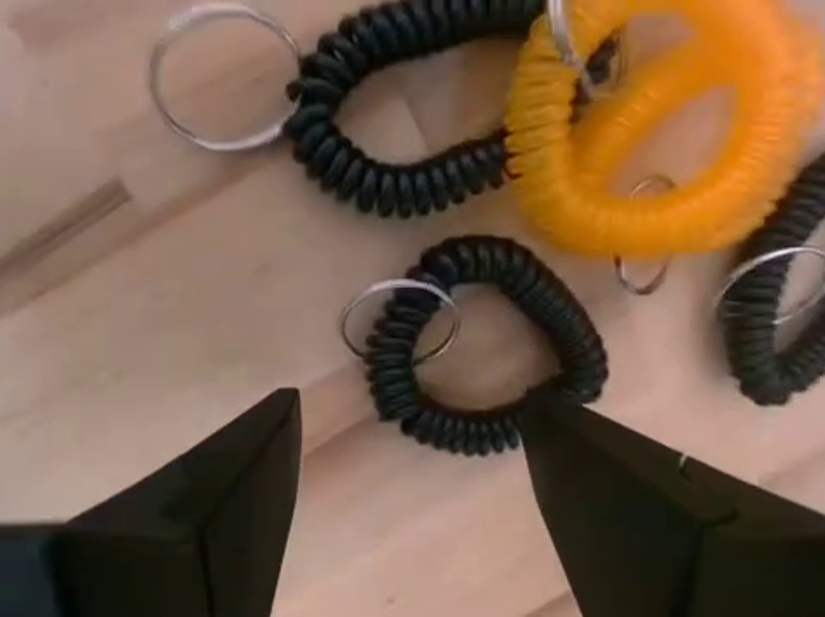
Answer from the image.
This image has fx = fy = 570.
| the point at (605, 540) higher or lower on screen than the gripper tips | lower |
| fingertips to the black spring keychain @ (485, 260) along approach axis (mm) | 12 |
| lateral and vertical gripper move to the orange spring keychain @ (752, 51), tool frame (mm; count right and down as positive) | (56, -66) |
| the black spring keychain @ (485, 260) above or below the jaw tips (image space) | above |
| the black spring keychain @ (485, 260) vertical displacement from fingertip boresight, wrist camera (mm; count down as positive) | -28 |
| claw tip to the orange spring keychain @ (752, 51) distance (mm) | 87 |
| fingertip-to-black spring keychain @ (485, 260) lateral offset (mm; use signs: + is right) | 14 |
